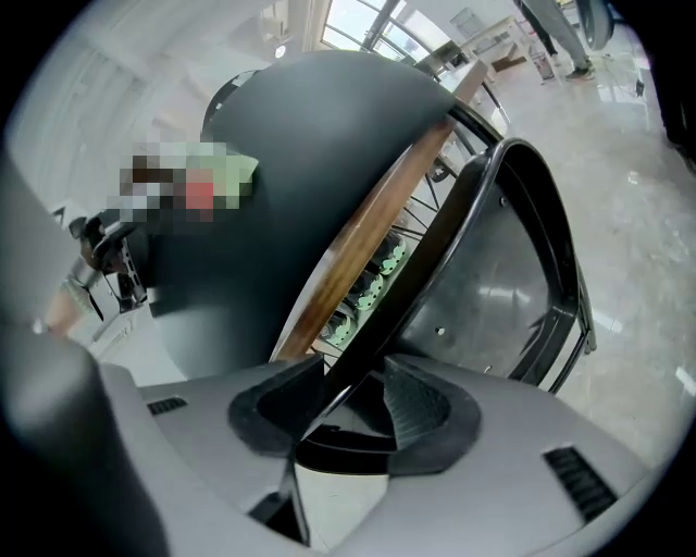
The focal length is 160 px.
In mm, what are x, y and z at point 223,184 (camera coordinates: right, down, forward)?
(-110, -79, 113)

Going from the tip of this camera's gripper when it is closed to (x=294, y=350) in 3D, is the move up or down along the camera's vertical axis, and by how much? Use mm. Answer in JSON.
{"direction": "down", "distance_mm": 30}

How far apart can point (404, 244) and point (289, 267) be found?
1.116 meters

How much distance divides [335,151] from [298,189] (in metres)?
0.046

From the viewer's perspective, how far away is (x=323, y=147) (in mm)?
118

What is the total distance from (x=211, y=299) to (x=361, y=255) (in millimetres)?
157

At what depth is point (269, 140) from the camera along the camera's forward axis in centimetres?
10.6

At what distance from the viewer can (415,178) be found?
14.5cm

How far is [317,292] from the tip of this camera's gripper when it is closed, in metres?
0.064

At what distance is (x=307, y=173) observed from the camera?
0.405 feet

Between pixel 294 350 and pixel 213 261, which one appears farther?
pixel 294 350

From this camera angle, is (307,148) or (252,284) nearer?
(307,148)

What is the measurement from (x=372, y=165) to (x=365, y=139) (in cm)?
2.5

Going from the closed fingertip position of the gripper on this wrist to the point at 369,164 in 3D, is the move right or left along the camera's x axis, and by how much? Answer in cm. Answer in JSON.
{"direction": "right", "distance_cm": 2.5}

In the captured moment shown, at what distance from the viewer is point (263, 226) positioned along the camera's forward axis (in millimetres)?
131

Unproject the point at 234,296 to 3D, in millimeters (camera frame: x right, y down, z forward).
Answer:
(-111, 22, 140)

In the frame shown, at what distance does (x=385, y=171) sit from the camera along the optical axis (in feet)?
0.457

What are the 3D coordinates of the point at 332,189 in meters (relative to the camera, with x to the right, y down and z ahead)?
(-0.015, -0.073, 0.133)

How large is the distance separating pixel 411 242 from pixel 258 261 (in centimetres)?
122.9

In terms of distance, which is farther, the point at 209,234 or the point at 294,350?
the point at 294,350

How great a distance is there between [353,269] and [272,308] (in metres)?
0.090

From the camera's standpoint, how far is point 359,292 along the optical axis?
116.1cm

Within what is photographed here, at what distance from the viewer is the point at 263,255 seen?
0.452 ft

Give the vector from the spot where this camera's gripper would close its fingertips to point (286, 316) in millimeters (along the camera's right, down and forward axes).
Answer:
(-57, -10, 54)

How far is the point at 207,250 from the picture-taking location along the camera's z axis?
12.6 cm
